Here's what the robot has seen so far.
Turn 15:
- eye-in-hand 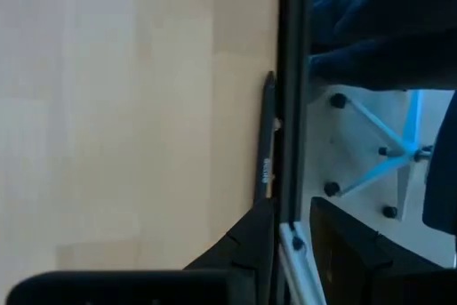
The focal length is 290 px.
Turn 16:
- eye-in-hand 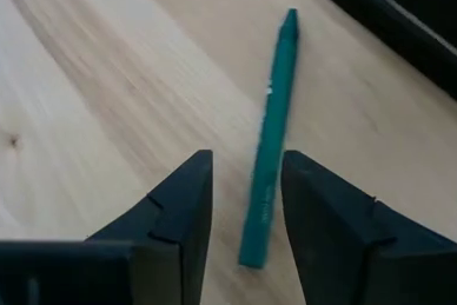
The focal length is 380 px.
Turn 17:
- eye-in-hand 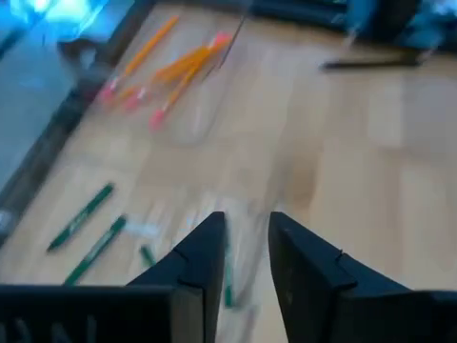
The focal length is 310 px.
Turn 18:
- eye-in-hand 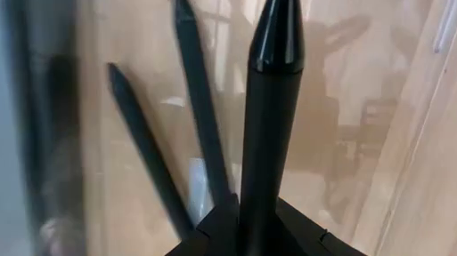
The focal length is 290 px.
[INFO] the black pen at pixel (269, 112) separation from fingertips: 6.0 centimetres
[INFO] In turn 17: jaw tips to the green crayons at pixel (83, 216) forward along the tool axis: 18.3 centimetres
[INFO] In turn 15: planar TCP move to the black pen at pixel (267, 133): Left: 0.7 centimetres; up: 0.2 centimetres
